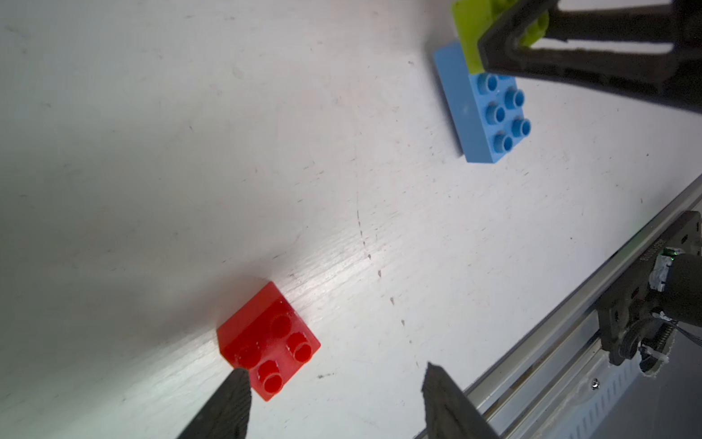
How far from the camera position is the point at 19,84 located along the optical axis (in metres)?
0.096

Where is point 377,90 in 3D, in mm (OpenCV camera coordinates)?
(13, -62, 155)

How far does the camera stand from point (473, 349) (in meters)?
0.211

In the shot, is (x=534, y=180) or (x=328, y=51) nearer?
(x=328, y=51)

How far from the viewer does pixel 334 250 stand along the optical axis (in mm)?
155

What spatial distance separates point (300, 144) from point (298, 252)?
1.91 inches

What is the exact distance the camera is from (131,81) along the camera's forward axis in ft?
0.358

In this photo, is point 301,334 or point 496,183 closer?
point 301,334

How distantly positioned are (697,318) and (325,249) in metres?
0.366

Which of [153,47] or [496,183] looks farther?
[496,183]

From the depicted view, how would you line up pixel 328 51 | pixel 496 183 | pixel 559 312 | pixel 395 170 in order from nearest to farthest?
pixel 328 51
pixel 395 170
pixel 496 183
pixel 559 312

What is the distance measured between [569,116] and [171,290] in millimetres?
281

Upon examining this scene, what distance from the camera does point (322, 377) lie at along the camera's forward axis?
0.160m

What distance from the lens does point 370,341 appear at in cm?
17.1

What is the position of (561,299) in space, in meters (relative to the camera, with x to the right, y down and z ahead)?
(0.171, 0.061, 0.254)

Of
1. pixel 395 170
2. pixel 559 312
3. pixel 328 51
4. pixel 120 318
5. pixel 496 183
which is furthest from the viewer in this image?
pixel 559 312

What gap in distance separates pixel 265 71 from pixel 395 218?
0.314 feet

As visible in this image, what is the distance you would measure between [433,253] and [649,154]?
0.270m

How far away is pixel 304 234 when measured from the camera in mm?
147

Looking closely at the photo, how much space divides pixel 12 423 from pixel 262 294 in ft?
0.307

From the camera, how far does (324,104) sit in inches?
5.65

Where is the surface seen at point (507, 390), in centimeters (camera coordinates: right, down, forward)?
(11.8, 12.0, 23.4)

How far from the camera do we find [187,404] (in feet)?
0.430
